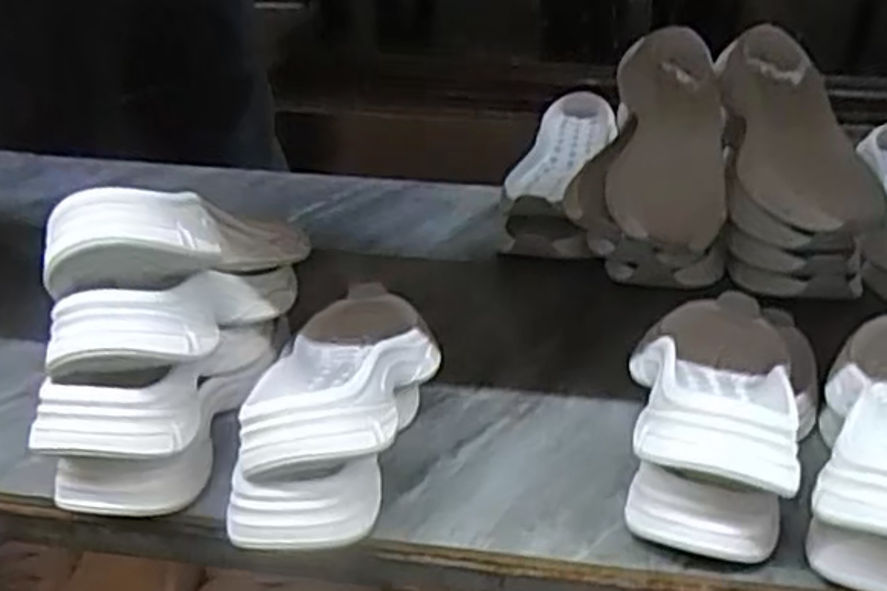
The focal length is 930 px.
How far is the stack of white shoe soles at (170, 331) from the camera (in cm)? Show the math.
Endpoints: (166, 192), (166, 515)
Physical size: about 21.4 cm
Size in the image = 515 - 192 = 323 px
Distance from the camera = focal length * physical size / size in the image = 930 * 21.4 / 323 = 61.6 cm
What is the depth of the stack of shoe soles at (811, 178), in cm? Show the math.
Endpoints: (776, 25), (790, 297)
Physical size: about 26.0 cm
Size in the image = sqrt((790 - 776)^2 + (297 - 25)^2) = 272 px
Distance from the camera = focal length * physical size / size in the image = 930 * 26.0 / 272 = 88.9 cm
